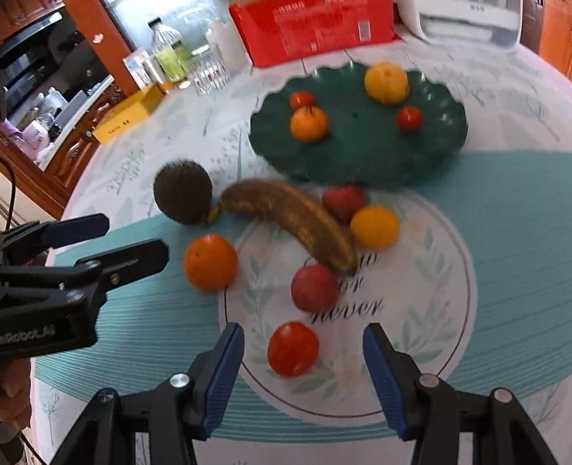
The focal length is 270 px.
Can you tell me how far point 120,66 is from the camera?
1.721 ft

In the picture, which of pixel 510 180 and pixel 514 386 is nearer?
pixel 514 386

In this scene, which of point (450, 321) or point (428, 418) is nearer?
point (428, 418)

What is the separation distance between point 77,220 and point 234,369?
16.5 cm

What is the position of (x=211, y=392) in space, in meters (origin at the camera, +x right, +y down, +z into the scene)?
(-0.024, 0.048, 0.069)

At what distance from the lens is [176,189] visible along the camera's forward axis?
234 millimetres

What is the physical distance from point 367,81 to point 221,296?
28.4 centimetres

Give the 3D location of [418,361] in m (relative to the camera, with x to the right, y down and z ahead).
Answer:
(0.088, 0.085, 0.147)

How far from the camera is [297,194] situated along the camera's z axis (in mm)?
206

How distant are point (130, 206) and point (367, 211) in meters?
0.32

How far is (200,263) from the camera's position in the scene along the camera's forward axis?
7.80 inches

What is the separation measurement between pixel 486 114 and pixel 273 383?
38.0 cm

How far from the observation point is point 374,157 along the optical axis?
9.53 inches

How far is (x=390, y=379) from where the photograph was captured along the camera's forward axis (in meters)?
0.07

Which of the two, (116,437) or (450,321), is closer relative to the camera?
(116,437)

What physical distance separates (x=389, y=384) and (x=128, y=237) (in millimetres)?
334

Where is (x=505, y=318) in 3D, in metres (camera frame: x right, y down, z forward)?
(0.160, 0.059, 0.138)

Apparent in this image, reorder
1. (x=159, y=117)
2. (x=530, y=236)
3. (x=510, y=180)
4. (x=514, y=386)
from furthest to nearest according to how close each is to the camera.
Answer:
(x=159, y=117) → (x=510, y=180) → (x=530, y=236) → (x=514, y=386)

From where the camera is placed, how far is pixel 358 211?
195 millimetres

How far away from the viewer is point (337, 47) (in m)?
0.41

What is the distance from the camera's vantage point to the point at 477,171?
0.21 meters

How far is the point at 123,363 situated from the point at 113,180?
0.33 m

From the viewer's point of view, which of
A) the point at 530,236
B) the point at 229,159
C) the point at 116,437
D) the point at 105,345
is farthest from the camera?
the point at 229,159
